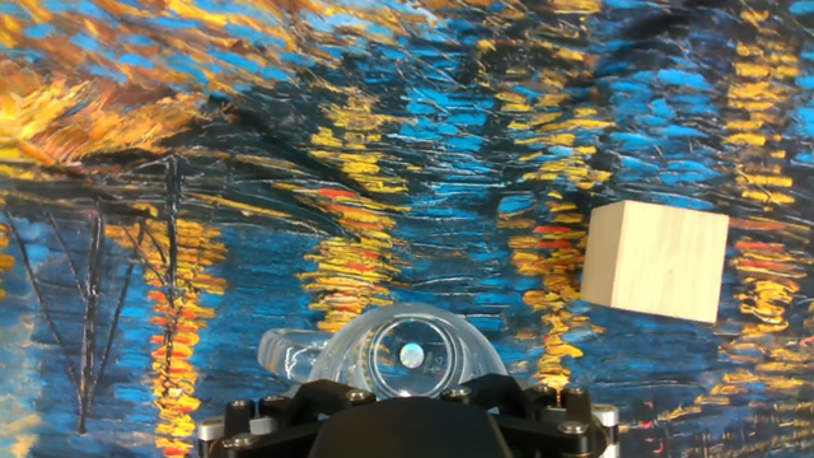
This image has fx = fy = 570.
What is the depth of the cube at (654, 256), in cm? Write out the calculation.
Real size: about 6.1 cm
Endpoints: (647, 312), (662, 205)
Size in the image = sqrt((662 - 647)^2 + (312 - 205)^2) = 108 px
Depth = focal length * real size / size in the image = 570 * 6.1 / 108 = 32.2 cm
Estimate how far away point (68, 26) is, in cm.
38.3
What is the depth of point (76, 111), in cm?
38.1
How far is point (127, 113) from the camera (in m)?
0.382
